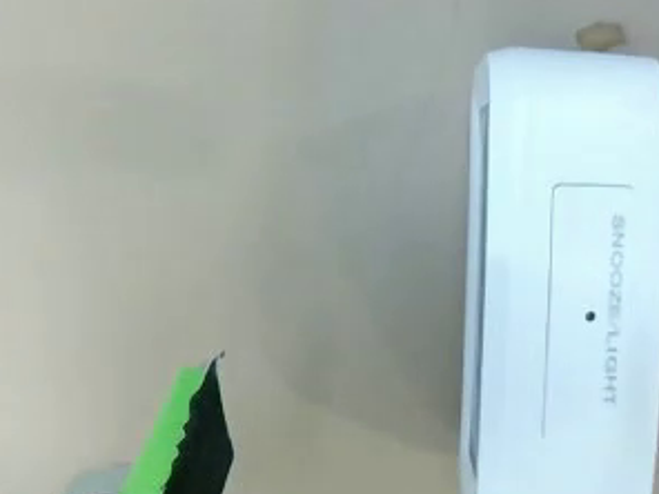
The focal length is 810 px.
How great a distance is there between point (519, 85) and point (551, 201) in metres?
0.029

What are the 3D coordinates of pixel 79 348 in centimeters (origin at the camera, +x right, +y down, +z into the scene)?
(-9.2, 3.8, 28.6)

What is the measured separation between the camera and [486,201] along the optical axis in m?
0.194

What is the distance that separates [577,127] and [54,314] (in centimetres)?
19.7

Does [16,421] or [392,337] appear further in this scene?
[16,421]

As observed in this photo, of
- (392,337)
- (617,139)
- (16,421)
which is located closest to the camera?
(617,139)

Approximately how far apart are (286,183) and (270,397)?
7.4cm

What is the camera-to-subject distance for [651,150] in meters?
0.186

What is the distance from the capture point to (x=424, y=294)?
267 mm

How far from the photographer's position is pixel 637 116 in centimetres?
18.6

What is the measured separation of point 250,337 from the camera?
0.276m

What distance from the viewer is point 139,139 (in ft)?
0.906

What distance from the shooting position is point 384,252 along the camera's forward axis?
26.7 centimetres

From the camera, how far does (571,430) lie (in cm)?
19.5

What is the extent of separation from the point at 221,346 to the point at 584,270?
136mm

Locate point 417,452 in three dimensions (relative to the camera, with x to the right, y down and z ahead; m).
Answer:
(0.029, 0.071, 0.272)

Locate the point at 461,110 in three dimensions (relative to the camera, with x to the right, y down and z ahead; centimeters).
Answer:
(4.3, -4.5, 26.0)

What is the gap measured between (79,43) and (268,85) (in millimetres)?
73

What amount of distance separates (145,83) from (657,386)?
0.631 feet

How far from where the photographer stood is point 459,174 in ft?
0.859

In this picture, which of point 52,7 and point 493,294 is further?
point 52,7

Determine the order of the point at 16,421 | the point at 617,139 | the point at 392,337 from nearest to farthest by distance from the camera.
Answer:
1. the point at 617,139
2. the point at 392,337
3. the point at 16,421

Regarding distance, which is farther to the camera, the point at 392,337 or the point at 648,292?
the point at 392,337
